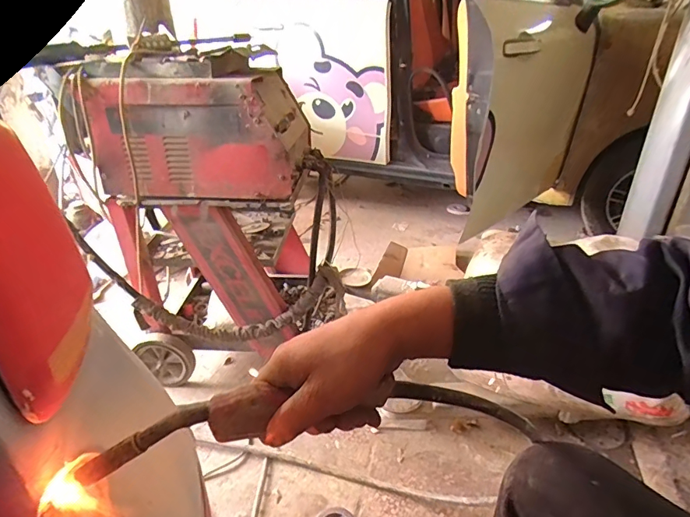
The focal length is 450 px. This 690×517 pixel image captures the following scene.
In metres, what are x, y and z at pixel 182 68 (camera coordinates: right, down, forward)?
(-0.357, -0.417, 0.993)

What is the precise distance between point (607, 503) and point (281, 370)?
14.65 inches

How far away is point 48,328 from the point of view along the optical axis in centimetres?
35.1

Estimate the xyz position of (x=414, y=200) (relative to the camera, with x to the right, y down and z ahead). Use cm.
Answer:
(40.0, -33.3, 259.1)

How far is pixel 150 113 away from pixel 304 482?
3.061ft

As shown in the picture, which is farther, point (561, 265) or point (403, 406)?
point (403, 406)

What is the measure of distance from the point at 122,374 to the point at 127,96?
2.342 feet

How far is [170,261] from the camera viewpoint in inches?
48.41

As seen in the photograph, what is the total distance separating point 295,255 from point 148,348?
55.8cm

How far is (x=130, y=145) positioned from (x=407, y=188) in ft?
5.923

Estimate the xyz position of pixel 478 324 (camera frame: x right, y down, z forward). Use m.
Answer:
(0.108, 0.053, 0.366)

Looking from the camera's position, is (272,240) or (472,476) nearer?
(472,476)

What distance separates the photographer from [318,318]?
1456 millimetres

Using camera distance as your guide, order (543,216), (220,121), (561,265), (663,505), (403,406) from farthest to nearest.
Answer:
(543,216) > (403,406) > (220,121) > (663,505) > (561,265)

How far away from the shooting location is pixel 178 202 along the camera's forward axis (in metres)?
1.099

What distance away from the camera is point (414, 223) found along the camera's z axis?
2360mm

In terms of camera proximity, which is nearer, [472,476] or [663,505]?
[663,505]

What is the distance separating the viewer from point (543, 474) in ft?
1.662

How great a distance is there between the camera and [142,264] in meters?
1.185

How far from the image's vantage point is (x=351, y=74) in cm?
225.6

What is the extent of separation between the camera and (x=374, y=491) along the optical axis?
1.059 m

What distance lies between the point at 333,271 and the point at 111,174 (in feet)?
1.983

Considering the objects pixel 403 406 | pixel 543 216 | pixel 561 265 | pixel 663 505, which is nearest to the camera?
pixel 561 265
